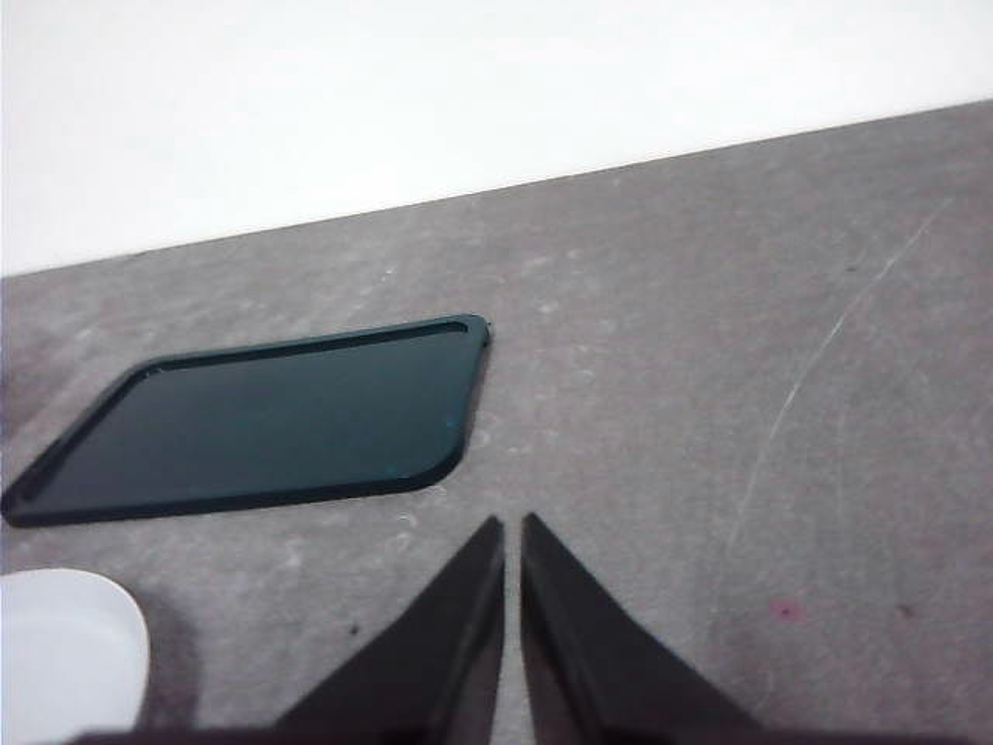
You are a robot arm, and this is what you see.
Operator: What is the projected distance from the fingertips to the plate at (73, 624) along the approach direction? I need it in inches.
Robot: Estimated 5.2in.
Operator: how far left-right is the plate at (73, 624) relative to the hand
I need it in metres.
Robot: Maybe 0.184m left.
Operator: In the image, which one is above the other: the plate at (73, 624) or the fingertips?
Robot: The fingertips appear above the plate at (73, 624) in the image.
